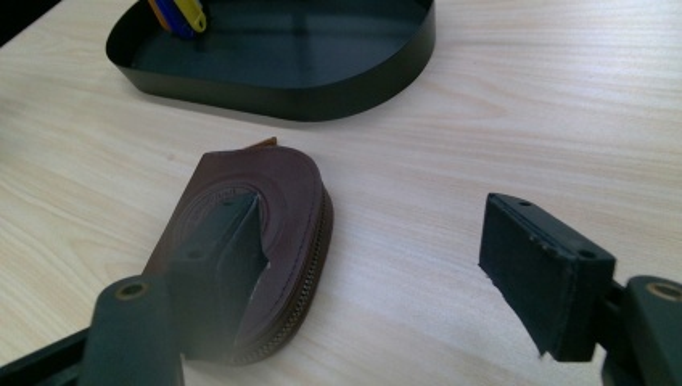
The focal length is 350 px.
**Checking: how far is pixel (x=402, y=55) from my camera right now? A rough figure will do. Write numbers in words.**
Twenty-one centimetres.

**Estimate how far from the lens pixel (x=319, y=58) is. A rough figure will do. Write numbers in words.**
Twenty-six centimetres.

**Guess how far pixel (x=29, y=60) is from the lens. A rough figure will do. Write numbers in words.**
Forty centimetres.

